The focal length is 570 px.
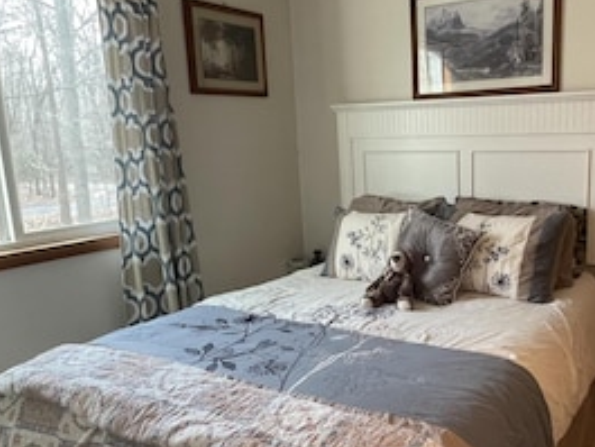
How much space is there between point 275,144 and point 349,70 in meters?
0.63

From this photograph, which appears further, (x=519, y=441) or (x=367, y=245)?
(x=367, y=245)

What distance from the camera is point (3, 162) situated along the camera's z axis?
8.48 feet

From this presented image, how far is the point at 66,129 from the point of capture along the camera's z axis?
2.81 metres

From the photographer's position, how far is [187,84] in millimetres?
3122

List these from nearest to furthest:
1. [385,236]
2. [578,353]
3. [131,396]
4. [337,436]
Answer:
[337,436], [131,396], [578,353], [385,236]

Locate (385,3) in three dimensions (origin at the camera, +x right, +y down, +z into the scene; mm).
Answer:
(525, -1214, 3198)

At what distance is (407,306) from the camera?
7.06 ft

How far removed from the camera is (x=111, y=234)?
9.52ft

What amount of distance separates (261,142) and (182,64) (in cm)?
63

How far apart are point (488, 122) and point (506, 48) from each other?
37cm

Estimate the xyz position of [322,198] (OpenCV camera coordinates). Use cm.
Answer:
(20, -15, 371)

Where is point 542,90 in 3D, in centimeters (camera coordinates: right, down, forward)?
(123, -65, 267)

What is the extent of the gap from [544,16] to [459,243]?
4.07ft

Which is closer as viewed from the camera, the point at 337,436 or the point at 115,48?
the point at 337,436

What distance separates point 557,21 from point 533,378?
1825 millimetres

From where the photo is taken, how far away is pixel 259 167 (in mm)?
3502

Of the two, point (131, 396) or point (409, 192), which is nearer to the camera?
point (131, 396)

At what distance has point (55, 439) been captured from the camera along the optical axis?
5.64 feet

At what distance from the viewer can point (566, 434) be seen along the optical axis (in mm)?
1845

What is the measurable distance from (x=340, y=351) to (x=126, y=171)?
150cm

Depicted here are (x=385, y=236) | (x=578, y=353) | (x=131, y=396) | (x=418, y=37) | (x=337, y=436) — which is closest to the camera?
(x=337, y=436)

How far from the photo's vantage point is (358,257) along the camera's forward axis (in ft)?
8.69
